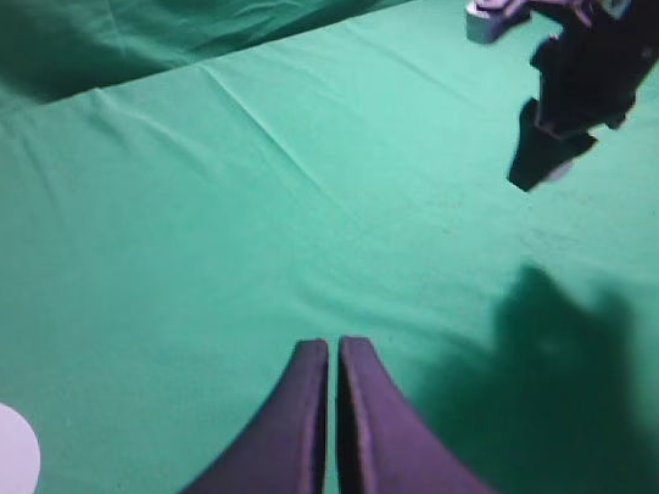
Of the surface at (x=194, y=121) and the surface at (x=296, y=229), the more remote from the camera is the surface at (x=194, y=121).
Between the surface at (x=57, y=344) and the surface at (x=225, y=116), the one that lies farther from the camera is the surface at (x=225, y=116).
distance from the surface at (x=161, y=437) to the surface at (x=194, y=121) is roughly 0.370 m
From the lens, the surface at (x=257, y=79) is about 0.721 m away.
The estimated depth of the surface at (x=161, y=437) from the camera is 0.402 m.
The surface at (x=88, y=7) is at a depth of 0.668 m.
